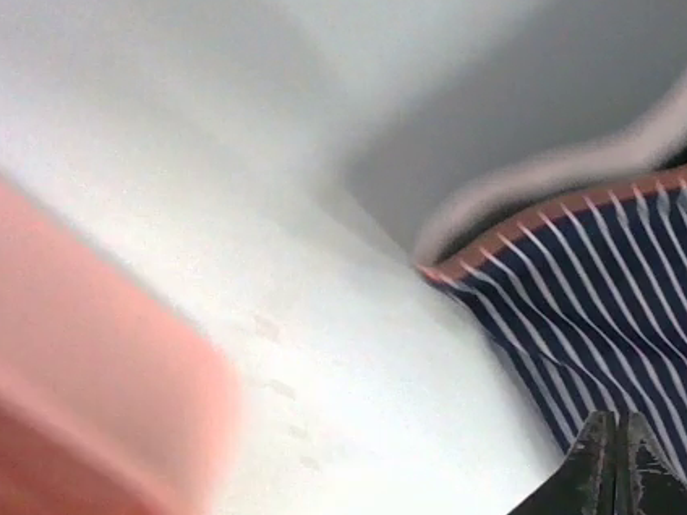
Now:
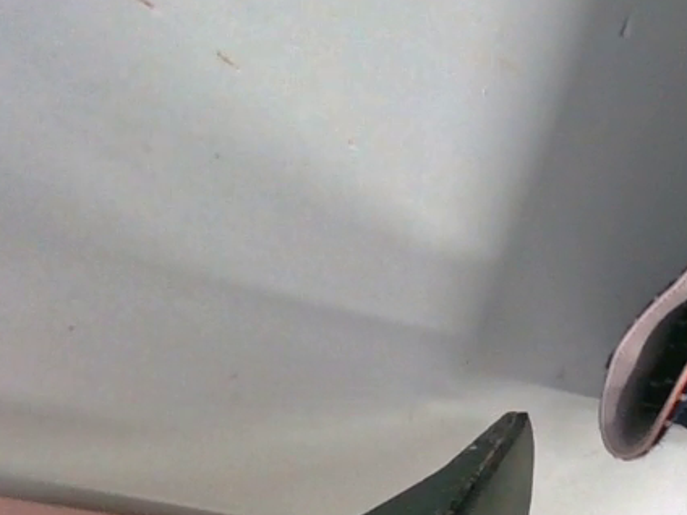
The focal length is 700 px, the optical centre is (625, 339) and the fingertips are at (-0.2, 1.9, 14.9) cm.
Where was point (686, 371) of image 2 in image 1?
[475, 242]
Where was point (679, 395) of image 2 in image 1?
[466, 263]
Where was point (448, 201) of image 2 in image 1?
[383, 71]
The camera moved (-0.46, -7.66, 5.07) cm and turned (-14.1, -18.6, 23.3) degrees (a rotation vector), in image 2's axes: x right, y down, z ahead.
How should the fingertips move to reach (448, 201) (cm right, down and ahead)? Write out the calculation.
Same point in image 1: (383, 71)
Lens distortion: small
Without the rotation = (383, 71) rotated by (14.1, 18.6, -23.3) degrees = (479, -32)
Disparity in y = -32 - 201 = -233 px
Pixels from centre = -32 - 339 = -371 px
Depth = (focal length * move down - pixels from centre * move ahead) / disparity = (700 * (-7.66) - (-371) * 5.07) / (-233) = (-5362 - (-1880.97)) / (-233) = -3481.03 / (-233) = 14.9 cm
Right of the camera = (x - centre x) * depth / focal length = (448 - 625) * 14.9 / 700 = -3.8 cm
Down from the camera = (y - centre y) * depth / focal length = (201 - 339) * 14.9 / 700 = -2.9 cm
Offset = (right, down, depth) - fingertips = (-3.8, -2.9, 14.9) - (-0.2, 1.9, 14.9) = (-3.6, -4.8, 0.0) cm
If I closed now, would that point be between the fingertips? no
